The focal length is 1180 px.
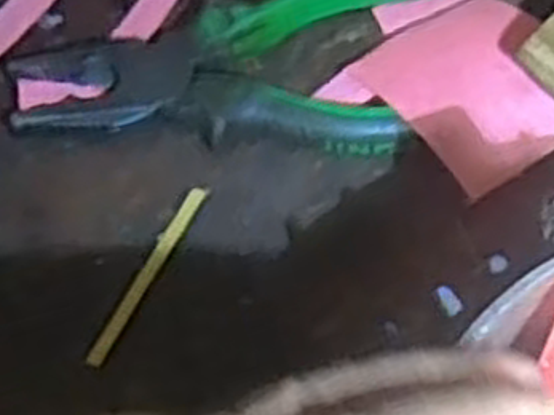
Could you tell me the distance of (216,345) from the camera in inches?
15.56

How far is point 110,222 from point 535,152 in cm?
15.0

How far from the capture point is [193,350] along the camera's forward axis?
394 mm

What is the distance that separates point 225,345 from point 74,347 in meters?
0.049

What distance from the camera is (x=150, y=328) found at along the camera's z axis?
1.301ft

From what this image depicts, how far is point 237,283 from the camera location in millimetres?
404

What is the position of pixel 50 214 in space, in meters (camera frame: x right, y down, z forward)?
(-0.078, 0.002, 0.419)

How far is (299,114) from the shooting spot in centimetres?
41.2

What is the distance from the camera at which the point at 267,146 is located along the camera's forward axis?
0.427 meters

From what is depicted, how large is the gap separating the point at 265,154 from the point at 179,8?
0.070m

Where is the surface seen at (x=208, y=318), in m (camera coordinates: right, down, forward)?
(-0.022, 0.037, 0.398)

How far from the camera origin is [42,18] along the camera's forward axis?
45.0 centimetres

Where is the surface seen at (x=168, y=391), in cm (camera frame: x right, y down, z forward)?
(-3.5, 6.0, 38.8)

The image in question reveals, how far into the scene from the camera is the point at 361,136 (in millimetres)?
409

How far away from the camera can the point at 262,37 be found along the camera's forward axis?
0.436 m

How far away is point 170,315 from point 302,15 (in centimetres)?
12.4

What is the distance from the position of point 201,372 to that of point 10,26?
15.4 cm

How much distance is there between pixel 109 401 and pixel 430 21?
184 mm
